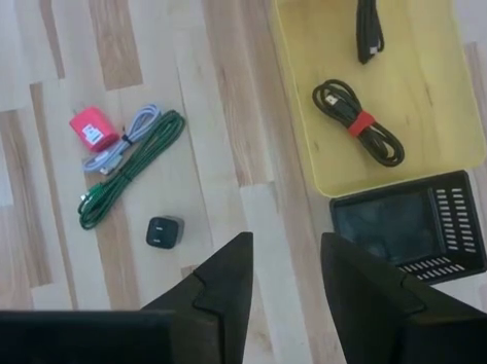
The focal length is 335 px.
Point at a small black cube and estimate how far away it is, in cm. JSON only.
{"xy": [163, 231], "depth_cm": 35.5}
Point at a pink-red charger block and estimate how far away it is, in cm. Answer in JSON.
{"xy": [89, 129], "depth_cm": 36.4}
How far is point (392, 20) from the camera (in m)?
0.414
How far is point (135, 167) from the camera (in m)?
0.389
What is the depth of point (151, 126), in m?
0.390
